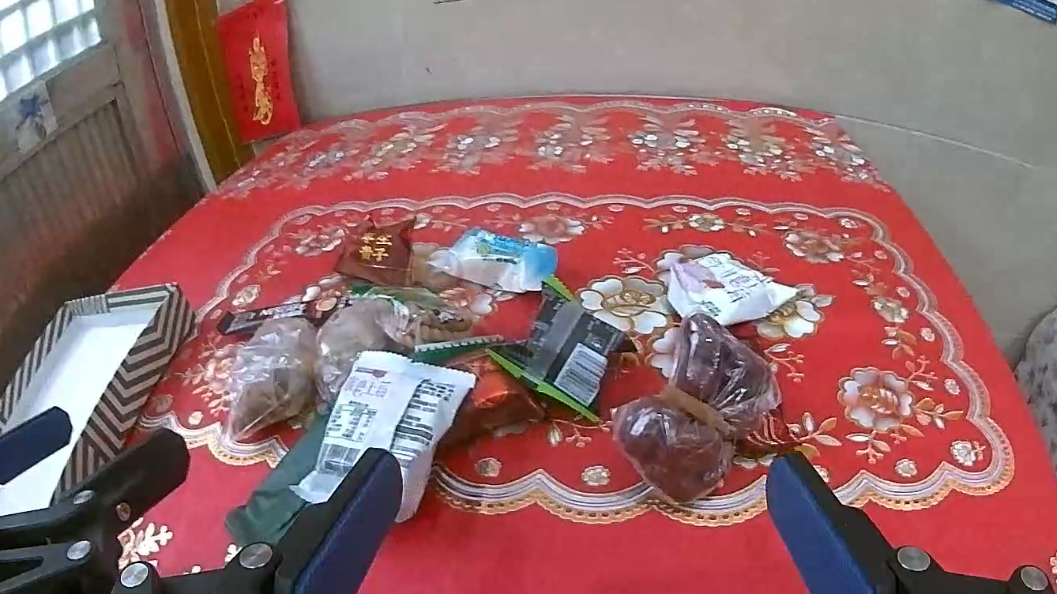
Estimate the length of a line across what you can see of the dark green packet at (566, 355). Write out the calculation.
Physical size ≈ 4.6 cm
Endpoints: (537, 392), (596, 318)
Size in the image = sqrt((596 - 537)^2 + (392 - 318)^2) = 95 px
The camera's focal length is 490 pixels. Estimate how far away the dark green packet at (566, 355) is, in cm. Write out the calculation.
Depth = focal length * physical size / size in the image = 490 * 4.6 / 95 = 23.7 cm
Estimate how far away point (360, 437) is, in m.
0.18
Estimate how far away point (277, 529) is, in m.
0.17
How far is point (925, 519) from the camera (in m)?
0.17
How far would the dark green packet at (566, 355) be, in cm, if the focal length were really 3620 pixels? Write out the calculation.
Depth = focal length * physical size / size in the image = 3620 * 4.6 / 95 = 175.3 cm
